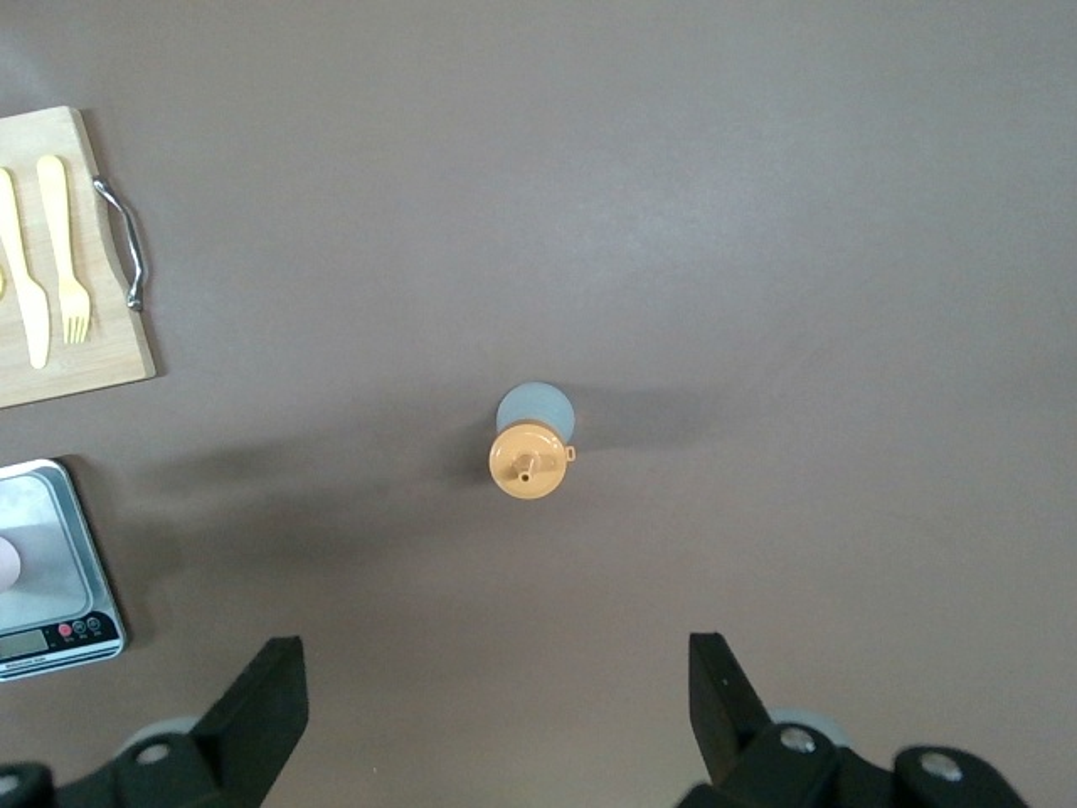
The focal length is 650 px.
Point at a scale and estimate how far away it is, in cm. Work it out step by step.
Position in the image: (58, 606)
Edges: (22, 465), (65, 668)
Span in pixels = √((65 - 22)² + (668 - 465)²) = 208 px
True span ≈ 20.5 cm
Distance = focal length × true span / span in pixels = 650 × 20.5 / 208 = 64.1 cm
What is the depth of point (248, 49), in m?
0.555
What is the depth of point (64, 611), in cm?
60.9
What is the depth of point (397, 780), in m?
0.668
